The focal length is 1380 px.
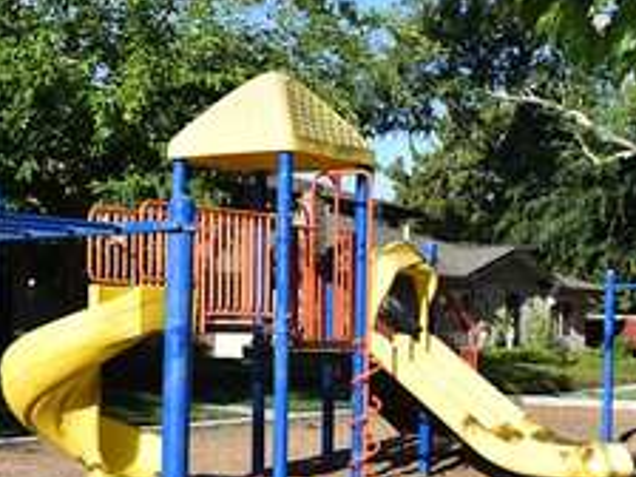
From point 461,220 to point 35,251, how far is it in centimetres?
2968

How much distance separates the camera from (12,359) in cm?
1055

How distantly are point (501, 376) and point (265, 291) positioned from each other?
20.3 metres

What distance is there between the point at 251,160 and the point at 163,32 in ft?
28.9

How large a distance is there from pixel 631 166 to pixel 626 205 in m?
1.30

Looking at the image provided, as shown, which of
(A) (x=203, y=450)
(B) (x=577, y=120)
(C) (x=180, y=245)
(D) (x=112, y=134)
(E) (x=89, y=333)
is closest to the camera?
(C) (x=180, y=245)

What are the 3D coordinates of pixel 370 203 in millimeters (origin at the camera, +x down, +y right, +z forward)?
(-329, 493, 13136)

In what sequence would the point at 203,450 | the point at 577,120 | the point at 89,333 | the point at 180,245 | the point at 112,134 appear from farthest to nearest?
the point at 577,120 > the point at 112,134 > the point at 203,450 > the point at 89,333 > the point at 180,245

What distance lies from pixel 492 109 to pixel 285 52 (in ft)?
82.2

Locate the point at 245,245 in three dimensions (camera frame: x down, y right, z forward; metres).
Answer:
(0.07, -0.67, 12.76)

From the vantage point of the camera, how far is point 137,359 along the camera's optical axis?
2902 cm

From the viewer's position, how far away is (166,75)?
20257mm

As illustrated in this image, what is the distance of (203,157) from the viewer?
42.4ft

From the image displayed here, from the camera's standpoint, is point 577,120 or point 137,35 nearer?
point 137,35

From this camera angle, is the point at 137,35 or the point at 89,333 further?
the point at 137,35

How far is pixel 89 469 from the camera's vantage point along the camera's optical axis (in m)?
11.4

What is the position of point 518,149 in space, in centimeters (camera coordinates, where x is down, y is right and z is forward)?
(-312, 703, 4914)

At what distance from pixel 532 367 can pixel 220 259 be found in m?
23.6

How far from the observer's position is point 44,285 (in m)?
26.4

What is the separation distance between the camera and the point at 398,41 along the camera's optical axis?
27.5 meters

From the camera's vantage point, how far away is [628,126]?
4214 cm

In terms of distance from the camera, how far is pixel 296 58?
22.5 meters
